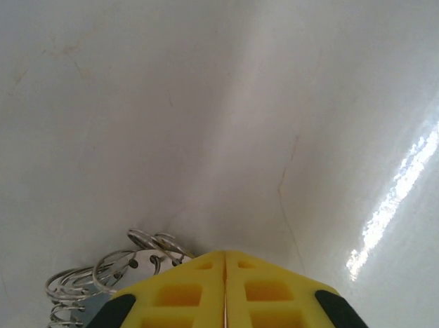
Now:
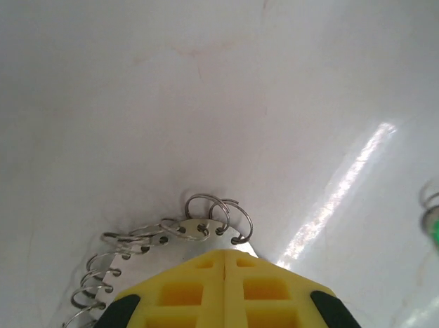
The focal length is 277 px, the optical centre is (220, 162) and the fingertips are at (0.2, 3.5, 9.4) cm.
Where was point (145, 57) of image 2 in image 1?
[24, 70]
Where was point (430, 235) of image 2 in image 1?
out of view
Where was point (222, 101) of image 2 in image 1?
[116, 102]
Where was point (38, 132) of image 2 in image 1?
out of view
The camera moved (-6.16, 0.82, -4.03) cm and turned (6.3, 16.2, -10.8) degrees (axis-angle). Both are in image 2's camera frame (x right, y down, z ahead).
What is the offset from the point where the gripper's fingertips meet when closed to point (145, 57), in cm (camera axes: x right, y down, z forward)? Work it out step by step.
Same point in image 1: (24, 70)
Lens distortion: small
With the camera's turn undone = (24, 70) rotated by (-6.3, -16.2, 10.8) degrees = (-87, 31)
Shift in x = -87 - 145 = -232 px
Pixels from centre = -87 - 220 = -307 px
Depth = (focal length * move right - pixels from centre * move ahead) / shift = (277 * (-6.16) - (-307) * (-4.03)) / (-232) = (-1706.32 - 1237.21) / (-232) = -2943.53 / (-232) = 12.7 cm
Right of the camera = (x - centre x) * depth / focal length = (145 - 220) * 12.7 / 277 = -3.4 cm
Down from the camera = (y - centre y) * depth / focal length = (57 - 162) * 12.7 / 277 = -4.8 cm
From the fingertips = (right, down, depth) - fingertips = (-3.4, -4.8, 12.7) - (0.2, 3.5, 9.4) = (-3.6, -8.3, 3.3) cm
Between the fingers? no
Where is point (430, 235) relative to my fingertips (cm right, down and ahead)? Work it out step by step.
Same point in image 1: out of view, so can't triangulate
Depth by eye ~ 13.9 cm
Right of the camera = (x - centre x) * depth / focal length = (430 - 220) * 13.9 / 277 = 10.5 cm
Down from the camera = (y - centre y) * depth / focal length = (235 - 162) * 13.9 / 277 = 3.7 cm
From the fingertips = (right, down, depth) - fingertips = (10.5, 3.7, 13.9) - (0.2, 3.5, 9.4) = (10.3, 0.2, 4.5) cm
Between the fingers? no
